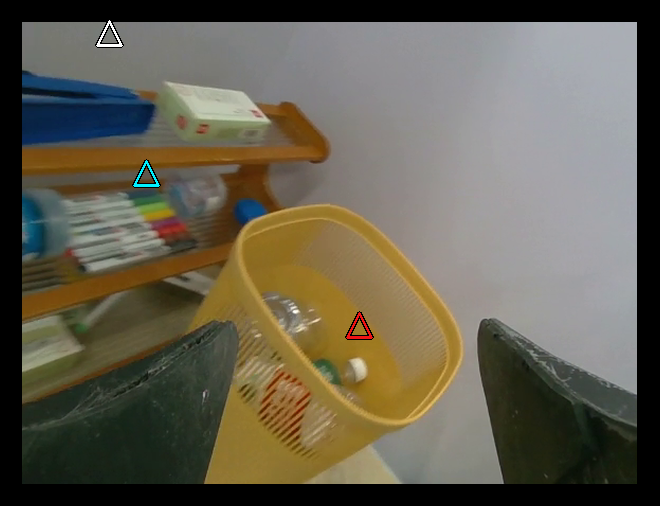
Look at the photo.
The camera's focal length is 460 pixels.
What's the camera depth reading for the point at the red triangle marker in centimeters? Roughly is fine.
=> 61
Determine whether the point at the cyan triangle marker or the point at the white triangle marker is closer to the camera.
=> point at the white triangle marker
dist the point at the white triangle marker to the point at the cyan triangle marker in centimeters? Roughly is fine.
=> 16
